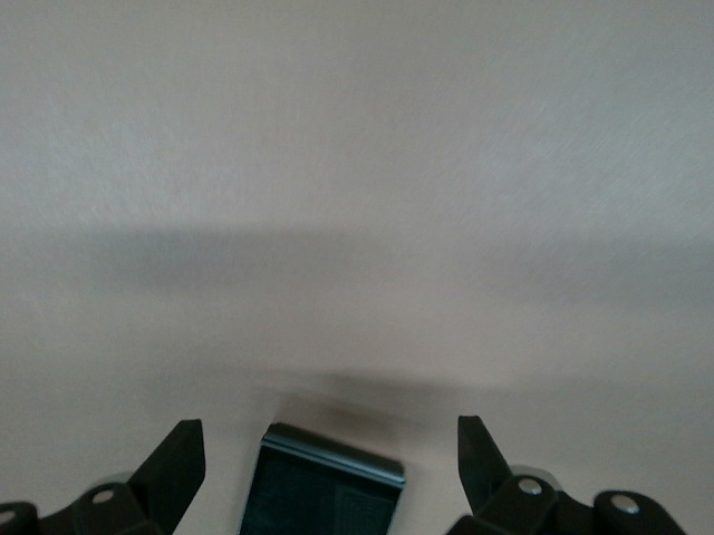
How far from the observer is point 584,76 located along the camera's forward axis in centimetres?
18.1

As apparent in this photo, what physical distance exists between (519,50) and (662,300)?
125 millimetres

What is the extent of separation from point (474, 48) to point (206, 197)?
13.7cm

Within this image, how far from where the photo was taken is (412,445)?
20.7 centimetres

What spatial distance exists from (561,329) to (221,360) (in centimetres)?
16.1

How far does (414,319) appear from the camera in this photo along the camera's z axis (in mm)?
200

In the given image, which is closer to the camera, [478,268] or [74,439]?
[478,268]

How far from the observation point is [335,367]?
0.676 feet

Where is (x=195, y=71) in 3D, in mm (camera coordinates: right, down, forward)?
(-75, -90, 196)

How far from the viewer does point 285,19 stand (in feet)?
0.622

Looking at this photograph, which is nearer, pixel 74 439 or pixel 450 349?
pixel 450 349

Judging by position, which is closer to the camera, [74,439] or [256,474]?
[256,474]

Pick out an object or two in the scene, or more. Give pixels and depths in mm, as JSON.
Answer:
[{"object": "phone", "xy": [324, 490], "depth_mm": 197}]

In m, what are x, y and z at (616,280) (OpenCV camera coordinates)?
(0.113, 0.005, 0.189)

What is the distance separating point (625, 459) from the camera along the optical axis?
198mm

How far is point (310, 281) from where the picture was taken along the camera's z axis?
0.664 ft

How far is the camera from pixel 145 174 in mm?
204

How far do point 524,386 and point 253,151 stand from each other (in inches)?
6.51
